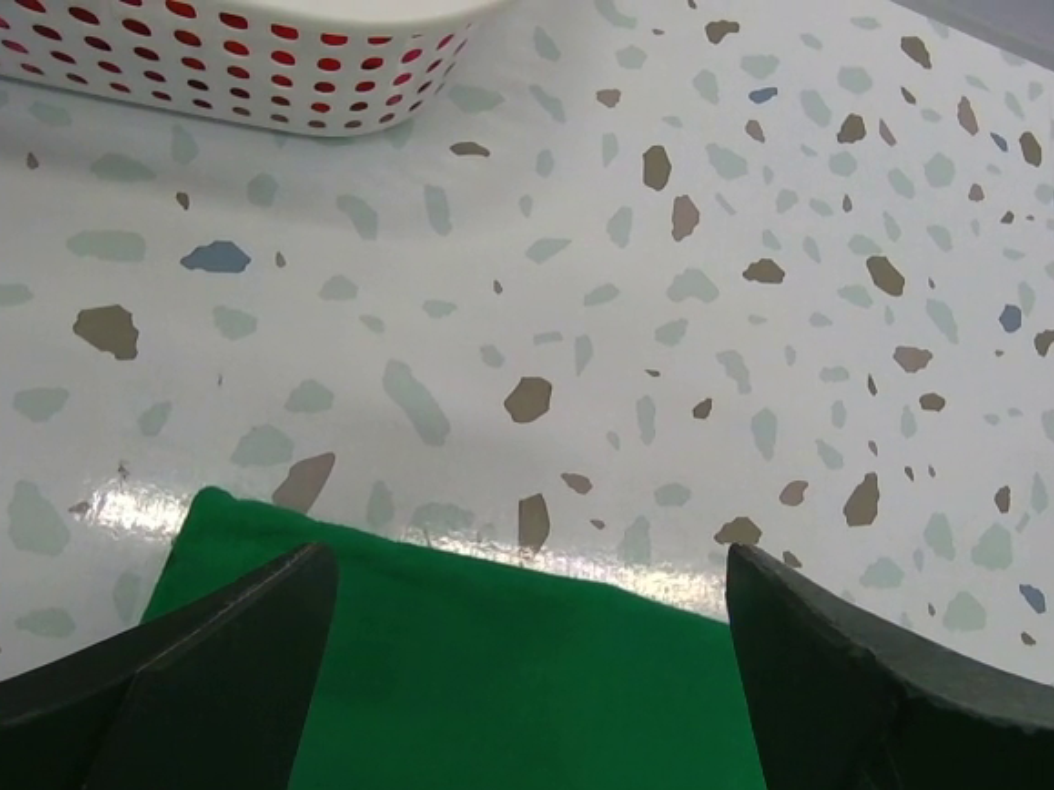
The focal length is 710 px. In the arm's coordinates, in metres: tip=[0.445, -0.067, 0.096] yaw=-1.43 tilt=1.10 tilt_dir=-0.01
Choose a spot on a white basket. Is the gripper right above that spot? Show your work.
White basket: pixel (343, 68)
Spot straight below the gripper: (465, 578)
Error right in the image: about -0.047 m
Error up in the image: about 0.134 m
Image right, in the arm's axes = (cos(yaw), sin(yaw)) = (cos(-1.43), sin(-1.43)) = (0.140, -0.990)
Image up, in the arm's axes = (-sin(yaw), cos(yaw)) = (0.990, 0.140)
Move = error right * image right + error up * image up = -0.047 * (0.140, -0.990) + 0.134 * (0.990, 0.140) = (0.126, 0.065) m
New position = tip + move = (0.445, -0.067) + (0.126, 0.065) = (0.571, -0.002) m
Distance to move = sqrt(0.126^2 + 0.065^2) = 0.142 m
Lined up (within 0.02 m)? 0.142 >= 0.02, so no
